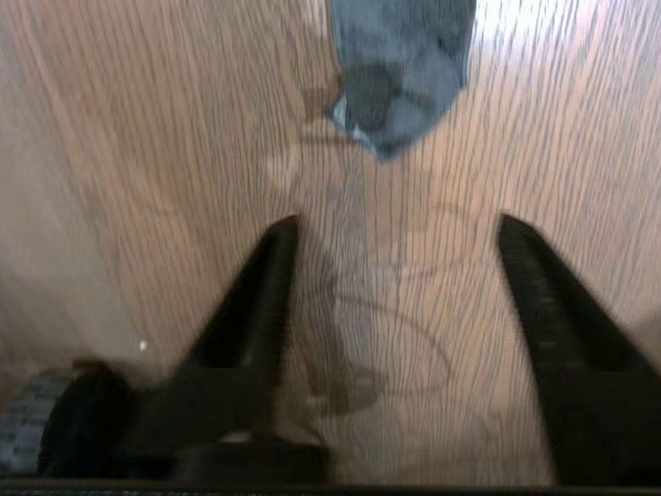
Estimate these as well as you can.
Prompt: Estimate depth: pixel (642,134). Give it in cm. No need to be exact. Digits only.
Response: 32

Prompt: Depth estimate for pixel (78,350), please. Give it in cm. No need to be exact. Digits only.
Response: 51

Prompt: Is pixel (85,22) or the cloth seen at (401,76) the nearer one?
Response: cloth seen at (401,76)

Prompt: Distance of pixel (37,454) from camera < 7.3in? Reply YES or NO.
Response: NO

